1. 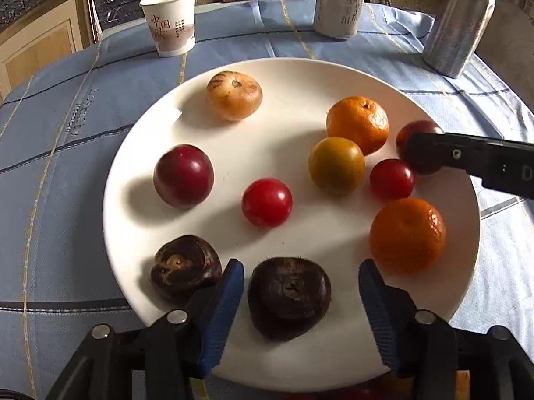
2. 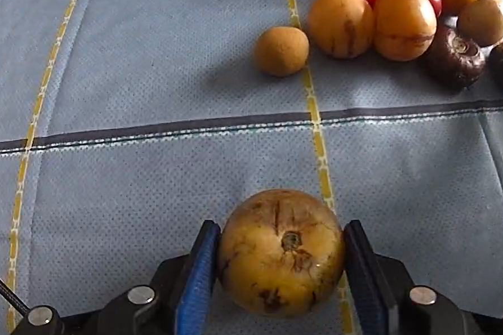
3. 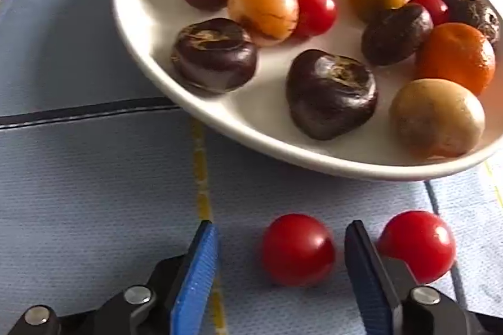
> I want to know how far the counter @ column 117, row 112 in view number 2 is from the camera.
Looks like 16.8 cm.
